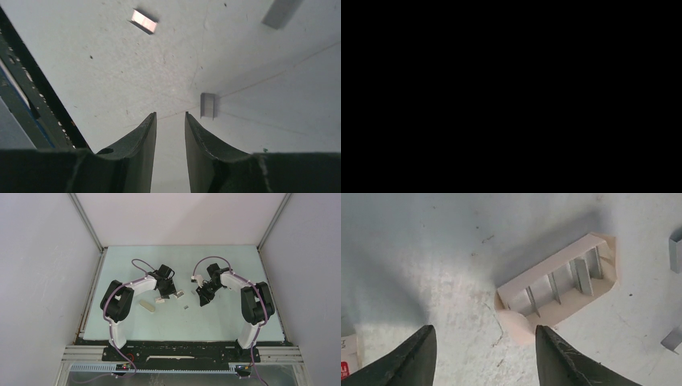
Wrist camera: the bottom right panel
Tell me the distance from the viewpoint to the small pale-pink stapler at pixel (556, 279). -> ~16.8 centimetres
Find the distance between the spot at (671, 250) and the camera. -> ~19.6 centimetres
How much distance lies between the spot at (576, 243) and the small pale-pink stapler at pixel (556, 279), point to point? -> ~2.0 centimetres
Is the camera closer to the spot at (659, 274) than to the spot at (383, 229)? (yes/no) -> no
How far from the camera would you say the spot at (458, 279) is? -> ~14.4 centimetres
